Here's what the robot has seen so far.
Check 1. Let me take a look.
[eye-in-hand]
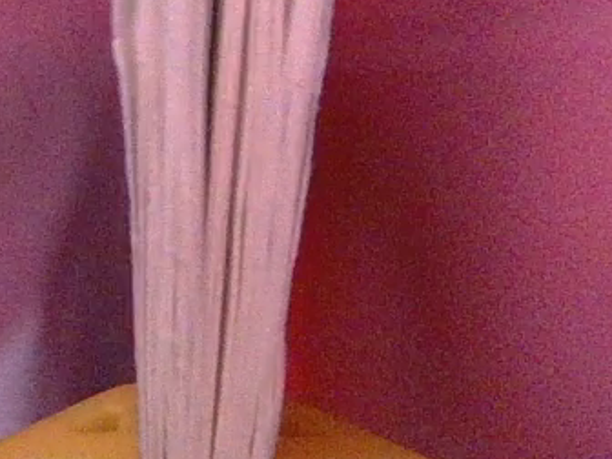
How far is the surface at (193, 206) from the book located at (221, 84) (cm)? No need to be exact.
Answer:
1
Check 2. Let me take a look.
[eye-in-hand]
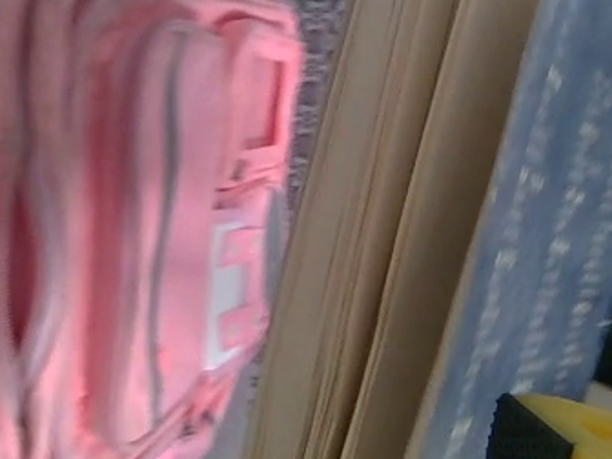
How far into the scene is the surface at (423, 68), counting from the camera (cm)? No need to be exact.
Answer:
10
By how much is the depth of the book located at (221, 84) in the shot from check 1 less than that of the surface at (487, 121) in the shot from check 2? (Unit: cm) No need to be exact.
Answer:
6
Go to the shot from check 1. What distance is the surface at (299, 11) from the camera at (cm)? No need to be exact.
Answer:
5
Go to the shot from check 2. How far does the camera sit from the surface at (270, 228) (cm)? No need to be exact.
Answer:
59
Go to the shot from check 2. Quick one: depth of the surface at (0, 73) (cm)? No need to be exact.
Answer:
26
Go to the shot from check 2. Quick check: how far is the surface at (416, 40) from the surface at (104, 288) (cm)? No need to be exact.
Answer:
25
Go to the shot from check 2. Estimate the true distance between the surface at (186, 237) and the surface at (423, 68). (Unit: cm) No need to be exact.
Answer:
31
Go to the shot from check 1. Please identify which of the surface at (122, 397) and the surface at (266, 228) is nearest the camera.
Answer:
surface at (266, 228)
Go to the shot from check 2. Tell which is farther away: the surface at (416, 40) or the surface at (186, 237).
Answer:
surface at (186, 237)
